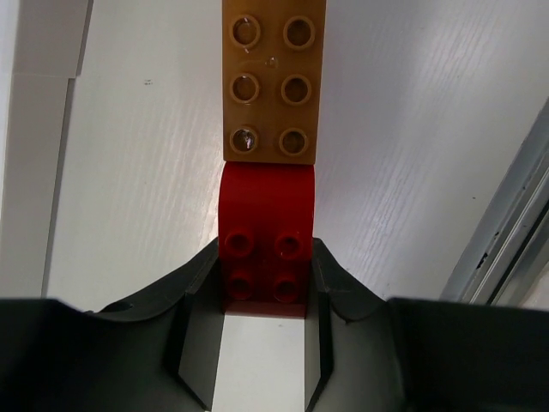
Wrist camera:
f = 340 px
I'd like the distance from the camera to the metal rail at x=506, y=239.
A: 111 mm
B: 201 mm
B
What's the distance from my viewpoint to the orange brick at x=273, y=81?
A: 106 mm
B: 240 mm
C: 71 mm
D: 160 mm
A
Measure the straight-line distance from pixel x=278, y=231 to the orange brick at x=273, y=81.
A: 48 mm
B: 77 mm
A
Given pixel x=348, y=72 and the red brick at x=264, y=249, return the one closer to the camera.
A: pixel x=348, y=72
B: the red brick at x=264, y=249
B
